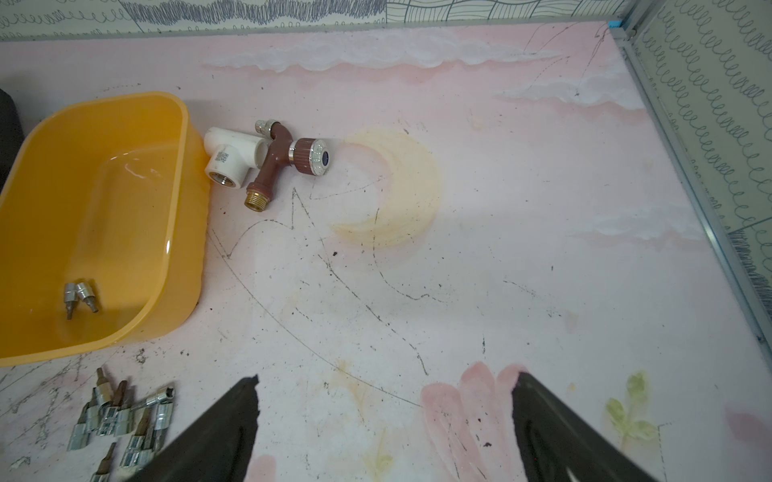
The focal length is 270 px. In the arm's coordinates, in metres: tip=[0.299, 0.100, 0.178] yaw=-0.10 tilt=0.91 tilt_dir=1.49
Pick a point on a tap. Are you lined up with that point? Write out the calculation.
Tap: pixel (304, 153)
Spot straight below the gripper: (387, 380)
Gap right in the image ~ -0.090 m
Gap up in the image ~ 0.204 m
Image right, in the arm's axes = (cos(yaw), sin(yaw)) = (cos(-0.10), sin(-0.10)) = (0.995, -0.100)
Image up, in the arm's axes = (-sin(yaw), cos(yaw)) = (0.100, 0.995)
Move = gap right * image right + gap up * image up = -0.090 * (0.995, -0.100) + 0.204 * (0.100, 0.995) = (-0.069, 0.212) m
Goal = tip + move = (0.299, 0.100) + (-0.069, 0.212) = (0.230, 0.312) m
Distance to move = sqrt((-0.069)**2 + 0.212**2) = 0.223 m
Lined up (within 0.02 m)? 0.223 >= 0.02, so no
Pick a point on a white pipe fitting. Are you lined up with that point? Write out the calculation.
White pipe fitting: pixel (237, 151)
Spot straight below the gripper: (387, 380)
Gap right in the image ~ -0.167 m
Gap up in the image ~ 0.209 m
Image right, in the arm's axes = (cos(yaw), sin(yaw)) = (cos(-0.10), sin(-0.10)) = (0.995, -0.100)
Image up, in the arm's axes = (-sin(yaw), cos(yaw)) = (0.100, 0.995)
Move = gap right * image right + gap up * image up = -0.167 * (0.995, -0.100) + 0.209 * (0.100, 0.995) = (-0.145, 0.225) m
Goal = tip + move = (0.299, 0.100) + (-0.145, 0.225) = (0.154, 0.325) m
Distance to move = sqrt((-0.145)**2 + 0.225**2) = 0.268 m
Lined up (within 0.02 m)? 0.268 >= 0.02, so no
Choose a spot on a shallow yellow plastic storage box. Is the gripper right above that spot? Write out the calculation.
Shallow yellow plastic storage box: pixel (105, 195)
Spot straight below the gripper: (387, 380)
Gap right in the image ~ -0.332 m
Gap up in the image ~ 0.178 m
Image right, in the arm's axes = (cos(yaw), sin(yaw)) = (cos(-0.10), sin(-0.10)) = (0.995, -0.100)
Image up, in the arm's axes = (-sin(yaw), cos(yaw)) = (0.100, 0.995)
Move = gap right * image right + gap up * image up = -0.332 * (0.995, -0.100) + 0.178 * (0.100, 0.995) = (-0.313, 0.210) m
Goal = tip + move = (0.299, 0.100) + (-0.313, 0.210) = (-0.014, 0.310) m
Distance to move = sqrt((-0.313)**2 + 0.210**2) = 0.377 m
Lined up (within 0.02 m)? 0.377 >= 0.02, so no
